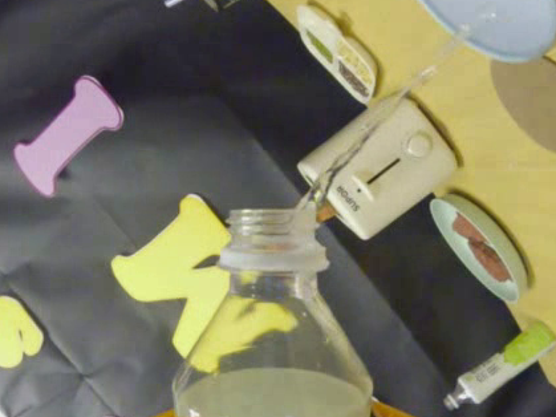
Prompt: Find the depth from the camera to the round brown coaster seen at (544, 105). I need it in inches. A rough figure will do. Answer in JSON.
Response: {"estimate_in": 12}

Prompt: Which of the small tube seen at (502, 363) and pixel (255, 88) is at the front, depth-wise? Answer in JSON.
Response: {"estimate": "small tube seen at (502, 363)"}

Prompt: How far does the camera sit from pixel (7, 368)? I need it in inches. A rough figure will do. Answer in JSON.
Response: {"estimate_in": 39}

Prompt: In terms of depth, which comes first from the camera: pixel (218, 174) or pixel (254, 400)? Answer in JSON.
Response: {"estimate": "pixel (254, 400)"}

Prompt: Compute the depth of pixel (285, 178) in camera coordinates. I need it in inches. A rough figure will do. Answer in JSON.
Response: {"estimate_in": 32}

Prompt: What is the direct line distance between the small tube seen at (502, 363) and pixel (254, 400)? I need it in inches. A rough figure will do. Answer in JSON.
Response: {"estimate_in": 24}

